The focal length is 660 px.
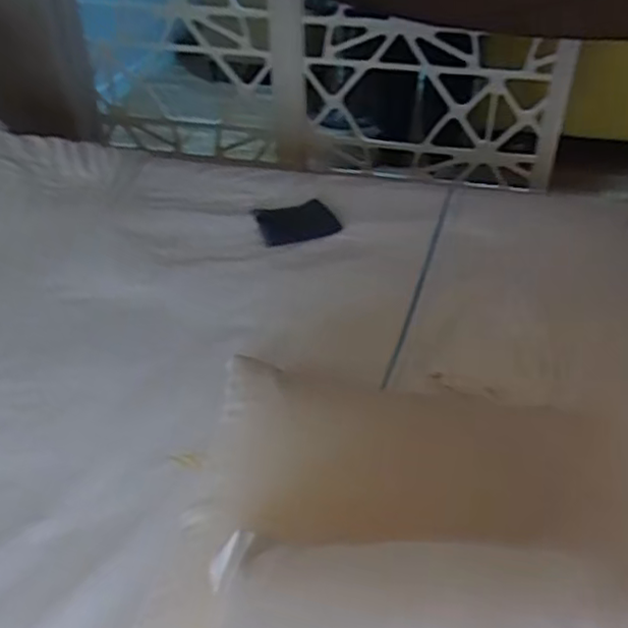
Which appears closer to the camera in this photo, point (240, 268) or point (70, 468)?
point (70, 468)

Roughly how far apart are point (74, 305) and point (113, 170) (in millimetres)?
477

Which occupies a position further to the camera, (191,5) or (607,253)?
(191,5)

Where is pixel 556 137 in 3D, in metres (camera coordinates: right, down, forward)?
(0.884, -0.643, 2.403)

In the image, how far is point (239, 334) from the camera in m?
1.005

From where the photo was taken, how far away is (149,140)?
7.506 feet

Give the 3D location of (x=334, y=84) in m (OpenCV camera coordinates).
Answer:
(0.066, -0.747, 2.145)

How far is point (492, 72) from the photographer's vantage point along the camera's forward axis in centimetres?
209.0

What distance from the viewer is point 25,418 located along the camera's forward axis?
0.885 m

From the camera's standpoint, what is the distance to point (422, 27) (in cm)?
183.2

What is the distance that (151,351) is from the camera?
95.6 cm

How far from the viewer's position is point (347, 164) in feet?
7.853

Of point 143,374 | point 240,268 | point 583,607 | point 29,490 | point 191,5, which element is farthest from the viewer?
point 191,5

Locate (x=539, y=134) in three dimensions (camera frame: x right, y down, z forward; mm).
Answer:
(832, -659, 2423)

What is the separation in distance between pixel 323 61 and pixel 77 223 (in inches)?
43.66

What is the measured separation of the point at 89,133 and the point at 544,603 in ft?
7.511

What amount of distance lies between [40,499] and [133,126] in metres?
1.735

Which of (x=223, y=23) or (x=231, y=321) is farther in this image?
(x=223, y=23)

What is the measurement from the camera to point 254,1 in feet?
5.870

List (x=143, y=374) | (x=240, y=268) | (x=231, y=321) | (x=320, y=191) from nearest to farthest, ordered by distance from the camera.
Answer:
(x=143, y=374) < (x=231, y=321) < (x=240, y=268) < (x=320, y=191)

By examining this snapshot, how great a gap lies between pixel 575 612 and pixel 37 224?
44.34 inches

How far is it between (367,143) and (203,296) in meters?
1.397

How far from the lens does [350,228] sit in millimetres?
1249
